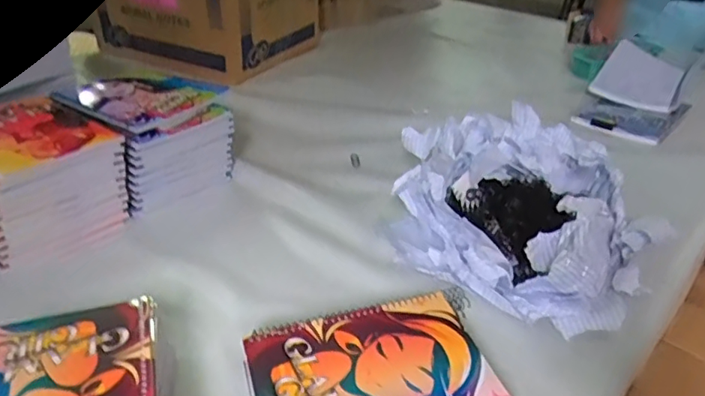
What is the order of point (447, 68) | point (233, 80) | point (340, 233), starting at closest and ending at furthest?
point (340, 233), point (233, 80), point (447, 68)

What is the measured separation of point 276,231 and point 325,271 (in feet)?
0.334

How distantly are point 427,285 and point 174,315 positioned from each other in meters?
0.276

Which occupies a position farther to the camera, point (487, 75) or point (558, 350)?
point (487, 75)

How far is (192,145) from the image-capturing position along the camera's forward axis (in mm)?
740

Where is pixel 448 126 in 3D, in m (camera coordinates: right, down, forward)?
(0.129, -0.097, 0.740)

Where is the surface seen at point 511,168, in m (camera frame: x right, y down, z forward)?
(0.206, -0.038, 0.710)

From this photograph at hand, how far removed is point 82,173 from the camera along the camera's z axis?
65.3 cm

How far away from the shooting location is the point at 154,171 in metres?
0.719

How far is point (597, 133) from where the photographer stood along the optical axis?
3.228ft

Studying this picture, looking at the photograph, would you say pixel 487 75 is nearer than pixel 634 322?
No

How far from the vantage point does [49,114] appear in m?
0.720

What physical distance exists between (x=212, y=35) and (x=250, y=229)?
0.563 metres

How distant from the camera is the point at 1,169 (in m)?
0.590

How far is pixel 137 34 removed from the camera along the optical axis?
1204mm

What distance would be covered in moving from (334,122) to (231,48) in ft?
0.925

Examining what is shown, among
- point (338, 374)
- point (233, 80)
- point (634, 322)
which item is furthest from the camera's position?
point (233, 80)

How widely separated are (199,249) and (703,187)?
0.949 m

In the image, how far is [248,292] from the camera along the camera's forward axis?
2.038 feet

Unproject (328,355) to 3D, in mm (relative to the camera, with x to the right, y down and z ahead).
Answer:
(-21, 136, 474)

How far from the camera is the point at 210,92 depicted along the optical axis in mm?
792

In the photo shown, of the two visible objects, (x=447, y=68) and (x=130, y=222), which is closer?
(x=130, y=222)

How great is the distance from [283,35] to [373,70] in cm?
29.9
